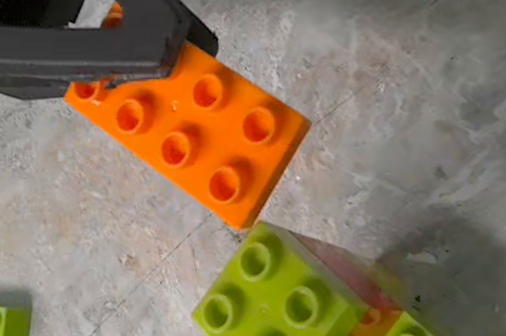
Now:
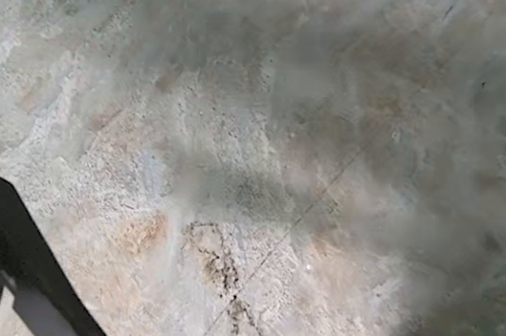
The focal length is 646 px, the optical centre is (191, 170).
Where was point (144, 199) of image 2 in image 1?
hidden
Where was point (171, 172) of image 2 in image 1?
hidden
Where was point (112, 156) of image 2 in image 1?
hidden
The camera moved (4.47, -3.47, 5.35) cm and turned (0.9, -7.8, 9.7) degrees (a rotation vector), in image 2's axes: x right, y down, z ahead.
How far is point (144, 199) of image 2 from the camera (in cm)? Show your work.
In image 1: hidden, so can't triangulate
Depth ≈ 26.7 cm
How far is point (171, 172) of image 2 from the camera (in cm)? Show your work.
In image 1: hidden, so can't triangulate
Depth ≈ 26.0 cm
